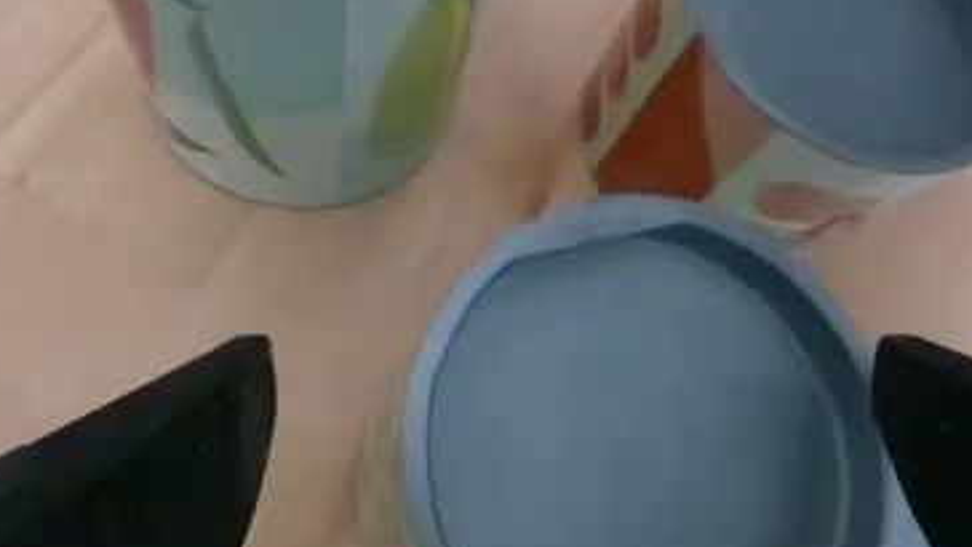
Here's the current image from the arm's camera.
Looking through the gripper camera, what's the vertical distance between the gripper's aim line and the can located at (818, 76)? 0.028 m up
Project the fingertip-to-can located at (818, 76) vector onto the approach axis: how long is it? 0.041 m
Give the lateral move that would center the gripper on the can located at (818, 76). 0.039 m right
